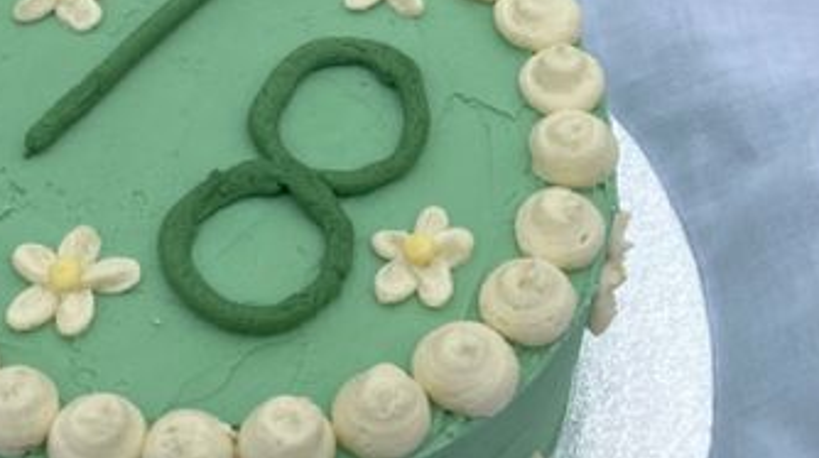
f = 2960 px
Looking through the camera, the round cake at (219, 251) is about 0.709 m away.
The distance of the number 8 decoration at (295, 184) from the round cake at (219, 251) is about 0.024 m.
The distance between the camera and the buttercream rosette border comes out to 0.674 m.
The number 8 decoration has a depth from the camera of 0.716 m.
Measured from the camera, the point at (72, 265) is 0.698 m away.
